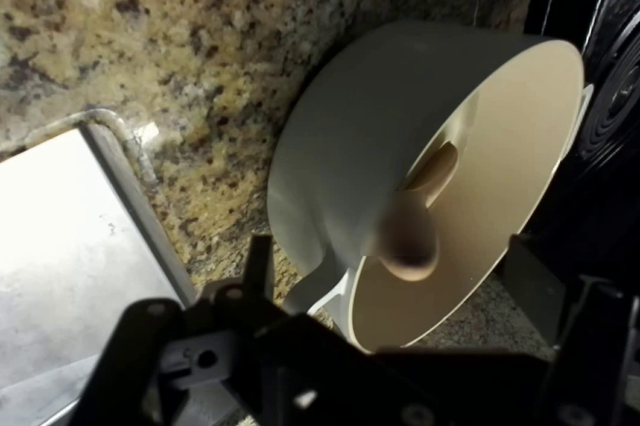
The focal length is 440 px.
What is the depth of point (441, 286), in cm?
41.4
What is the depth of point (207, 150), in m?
0.270
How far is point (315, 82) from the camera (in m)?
0.285
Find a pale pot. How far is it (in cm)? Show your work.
Position in the image: (356, 125)
Edge pixels: (330, 316), (483, 30)
Size in the image = √((483 − 330)² + (316 − 30)²) = 324 px
True size ≈ 19.6 cm
Depth = focal length × true size ÷ size in the image = 440 × 19.6 ÷ 324 = 26.6 cm
